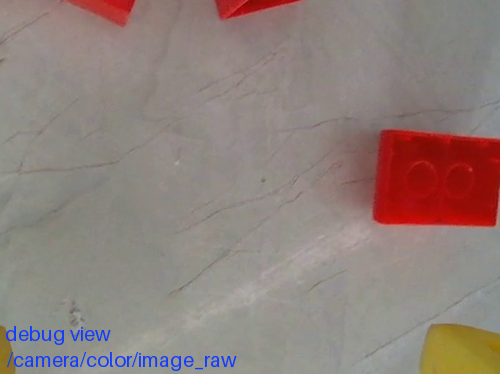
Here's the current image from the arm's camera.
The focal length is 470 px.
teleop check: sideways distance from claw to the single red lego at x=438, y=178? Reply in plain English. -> Best guess: 0.08 m right.
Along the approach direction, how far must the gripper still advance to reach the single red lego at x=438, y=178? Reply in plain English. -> The single red lego at x=438, y=178 is 0.08 m ahead.
